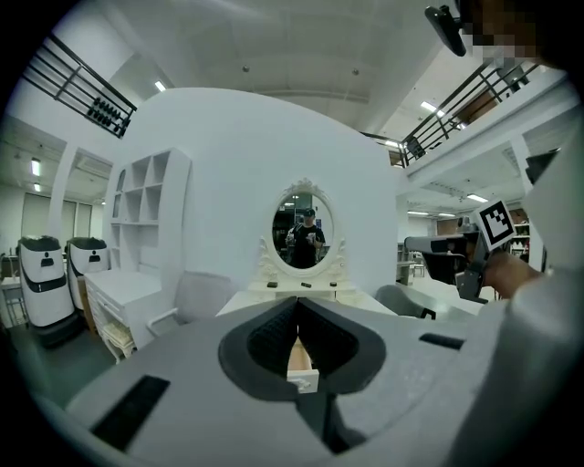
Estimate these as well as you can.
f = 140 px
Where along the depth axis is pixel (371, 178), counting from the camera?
approx. 1.047 metres
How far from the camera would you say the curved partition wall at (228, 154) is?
approx. 1.049 metres
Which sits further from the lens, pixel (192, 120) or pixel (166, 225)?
pixel (192, 120)
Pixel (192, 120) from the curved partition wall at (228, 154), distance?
approx. 0.793 metres
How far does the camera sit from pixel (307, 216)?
approx. 1.023 metres
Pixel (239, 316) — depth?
approx. 0.077 metres
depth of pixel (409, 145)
approx. 2.567 metres
